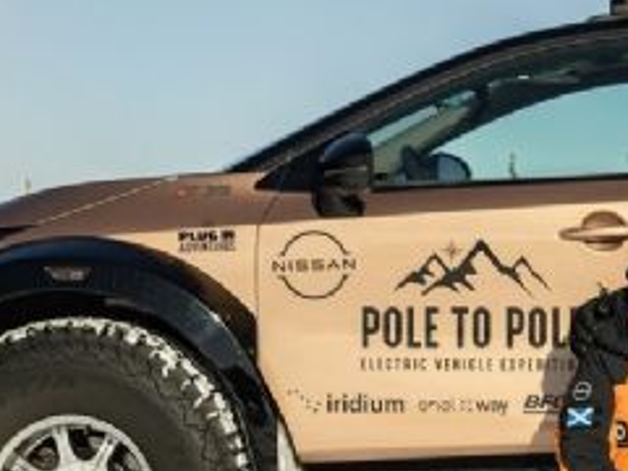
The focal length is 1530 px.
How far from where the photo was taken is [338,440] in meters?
4.25

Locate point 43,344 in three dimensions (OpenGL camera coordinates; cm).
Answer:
(-74, -30, -440)

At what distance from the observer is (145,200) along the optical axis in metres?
4.55

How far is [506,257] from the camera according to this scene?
4.12 m

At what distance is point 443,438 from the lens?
415 centimetres

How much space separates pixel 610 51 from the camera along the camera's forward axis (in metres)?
4.34

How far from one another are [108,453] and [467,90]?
143 centimetres

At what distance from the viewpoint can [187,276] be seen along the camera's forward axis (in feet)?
14.4

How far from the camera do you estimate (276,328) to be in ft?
14.2

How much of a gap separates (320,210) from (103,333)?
694mm

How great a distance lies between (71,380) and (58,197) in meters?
0.61

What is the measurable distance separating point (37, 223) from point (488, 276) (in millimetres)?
1350

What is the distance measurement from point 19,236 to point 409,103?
119cm

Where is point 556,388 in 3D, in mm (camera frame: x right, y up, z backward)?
(648, -412, -4069)

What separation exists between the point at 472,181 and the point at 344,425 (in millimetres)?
765

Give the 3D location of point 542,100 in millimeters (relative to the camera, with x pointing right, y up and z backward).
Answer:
(659, 392, -4398)

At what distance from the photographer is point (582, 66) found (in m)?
4.38

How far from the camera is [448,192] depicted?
168 inches
